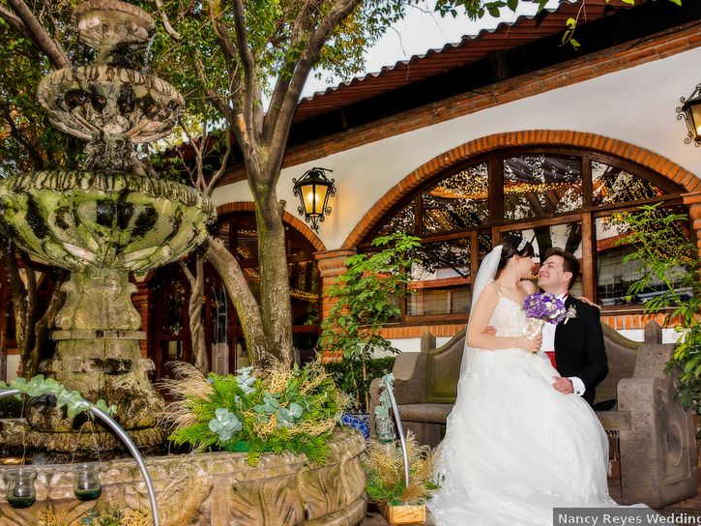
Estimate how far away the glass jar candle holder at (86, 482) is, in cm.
285.4
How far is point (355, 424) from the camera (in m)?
6.680
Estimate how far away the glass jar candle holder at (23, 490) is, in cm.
280.3
